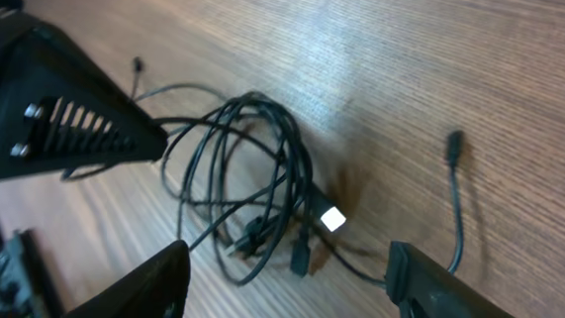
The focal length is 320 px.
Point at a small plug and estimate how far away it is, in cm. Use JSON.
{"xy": [456, 138], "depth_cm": 19.4}
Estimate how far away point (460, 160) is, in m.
0.19
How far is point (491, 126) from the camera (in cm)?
18.6
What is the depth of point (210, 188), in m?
0.29
